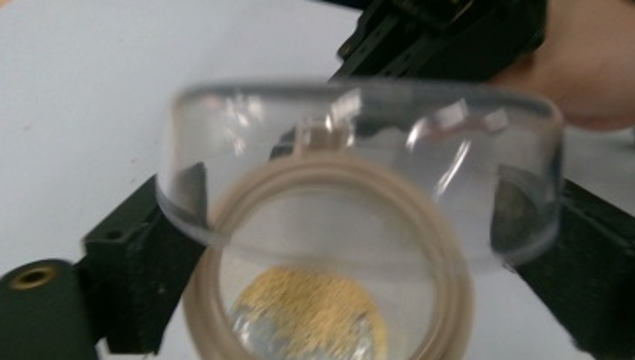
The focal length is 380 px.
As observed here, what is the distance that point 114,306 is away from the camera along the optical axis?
0.070 m

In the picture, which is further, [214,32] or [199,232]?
[214,32]

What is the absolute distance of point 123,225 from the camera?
7.3 centimetres

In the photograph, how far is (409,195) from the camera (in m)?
0.118

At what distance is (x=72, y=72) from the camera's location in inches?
10.70

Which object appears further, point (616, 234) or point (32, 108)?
point (32, 108)

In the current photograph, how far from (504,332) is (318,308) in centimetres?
9.9

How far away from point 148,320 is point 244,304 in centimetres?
12.2

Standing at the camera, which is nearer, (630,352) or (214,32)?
(630,352)

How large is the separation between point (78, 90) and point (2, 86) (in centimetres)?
4.8

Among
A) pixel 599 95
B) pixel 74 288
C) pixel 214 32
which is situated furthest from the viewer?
pixel 214 32

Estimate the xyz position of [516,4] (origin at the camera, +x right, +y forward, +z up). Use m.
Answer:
(0.075, 0.143, 0.066)

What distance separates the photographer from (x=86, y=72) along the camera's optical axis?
27.3cm

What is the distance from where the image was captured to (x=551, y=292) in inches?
3.29

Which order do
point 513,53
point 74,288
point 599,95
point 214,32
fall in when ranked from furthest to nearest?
point 214,32, point 599,95, point 513,53, point 74,288

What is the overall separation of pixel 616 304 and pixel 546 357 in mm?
157

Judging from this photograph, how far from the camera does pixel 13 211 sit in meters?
0.204

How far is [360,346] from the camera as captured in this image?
0.187 m

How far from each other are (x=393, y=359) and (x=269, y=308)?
0.066 metres

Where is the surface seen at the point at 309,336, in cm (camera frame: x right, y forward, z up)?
(-0.4, 18.5, -7.6)

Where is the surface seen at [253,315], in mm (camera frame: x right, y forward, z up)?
(-32, 189, -67)

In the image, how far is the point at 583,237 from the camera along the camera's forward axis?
0.074 metres
